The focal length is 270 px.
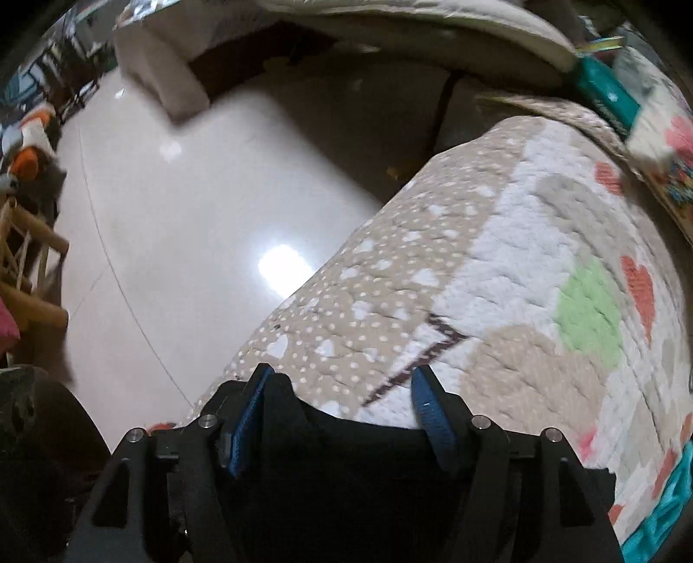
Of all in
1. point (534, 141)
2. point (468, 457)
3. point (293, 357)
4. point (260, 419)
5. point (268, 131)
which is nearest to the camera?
point (468, 457)

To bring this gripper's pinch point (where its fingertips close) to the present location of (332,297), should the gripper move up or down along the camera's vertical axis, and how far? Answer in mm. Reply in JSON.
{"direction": "up", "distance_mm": 37}

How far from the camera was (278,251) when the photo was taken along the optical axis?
0.524 metres

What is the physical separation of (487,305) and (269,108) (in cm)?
81.0

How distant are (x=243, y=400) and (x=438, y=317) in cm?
10.3

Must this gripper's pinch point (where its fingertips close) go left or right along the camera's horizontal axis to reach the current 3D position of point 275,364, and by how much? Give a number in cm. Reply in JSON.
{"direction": "left", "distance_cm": 4.2}

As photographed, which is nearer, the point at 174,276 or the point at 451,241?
the point at 451,241

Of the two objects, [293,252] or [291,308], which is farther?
[293,252]

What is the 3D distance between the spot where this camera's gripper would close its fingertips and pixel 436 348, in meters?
0.048

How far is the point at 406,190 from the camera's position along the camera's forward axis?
22.5 centimetres

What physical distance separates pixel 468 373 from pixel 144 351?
0.608m

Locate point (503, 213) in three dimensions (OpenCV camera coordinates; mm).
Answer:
(111, -58, 153)

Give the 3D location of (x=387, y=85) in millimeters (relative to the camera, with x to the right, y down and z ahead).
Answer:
(150, -720, 679)

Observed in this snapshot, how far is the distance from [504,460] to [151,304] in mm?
636

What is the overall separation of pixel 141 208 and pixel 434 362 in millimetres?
762

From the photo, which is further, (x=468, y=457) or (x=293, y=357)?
(x=293, y=357)

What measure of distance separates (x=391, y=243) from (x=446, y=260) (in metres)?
0.041

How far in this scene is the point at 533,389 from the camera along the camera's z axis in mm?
115

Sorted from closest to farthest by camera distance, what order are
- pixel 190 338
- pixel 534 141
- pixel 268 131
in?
pixel 534 141, pixel 190 338, pixel 268 131

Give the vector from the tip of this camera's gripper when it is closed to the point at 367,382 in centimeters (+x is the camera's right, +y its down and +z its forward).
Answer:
(1.1, 0.6, 0.1)

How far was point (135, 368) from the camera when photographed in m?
0.448

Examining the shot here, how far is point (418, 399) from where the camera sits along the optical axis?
0.107 m

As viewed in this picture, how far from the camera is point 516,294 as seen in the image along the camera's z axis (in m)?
0.133

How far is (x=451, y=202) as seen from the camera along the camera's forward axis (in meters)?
0.172

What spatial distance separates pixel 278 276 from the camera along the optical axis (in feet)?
1.685

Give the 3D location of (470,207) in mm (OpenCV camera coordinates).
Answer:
(88, -63, 162)

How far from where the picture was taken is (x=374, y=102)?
0.644 meters
